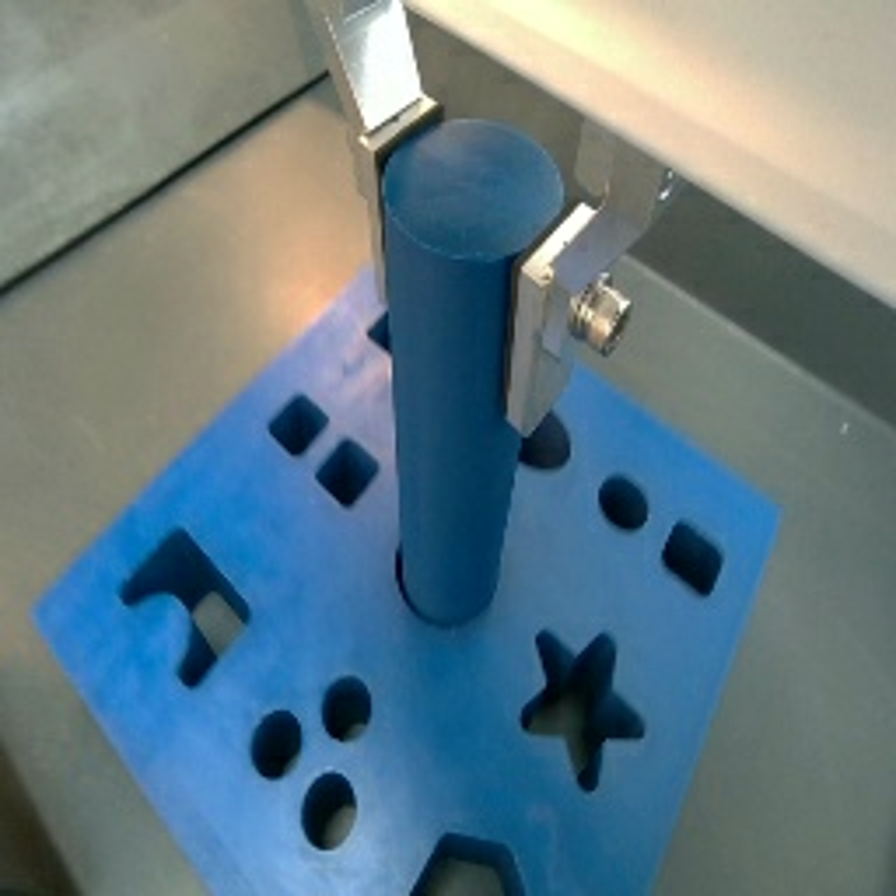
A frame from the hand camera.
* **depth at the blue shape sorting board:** 21.2 cm
